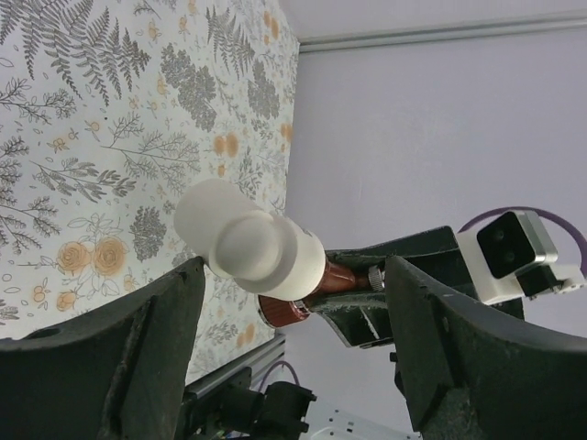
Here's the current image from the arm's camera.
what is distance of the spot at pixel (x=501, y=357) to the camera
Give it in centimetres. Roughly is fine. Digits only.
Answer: 7
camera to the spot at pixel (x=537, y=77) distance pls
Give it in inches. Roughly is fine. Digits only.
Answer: 30
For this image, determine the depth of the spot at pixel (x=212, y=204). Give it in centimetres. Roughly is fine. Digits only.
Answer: 15
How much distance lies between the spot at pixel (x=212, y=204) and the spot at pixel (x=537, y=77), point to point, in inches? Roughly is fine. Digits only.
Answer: 34
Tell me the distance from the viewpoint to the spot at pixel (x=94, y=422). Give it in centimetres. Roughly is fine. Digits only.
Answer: 7
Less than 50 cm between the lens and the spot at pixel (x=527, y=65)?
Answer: no
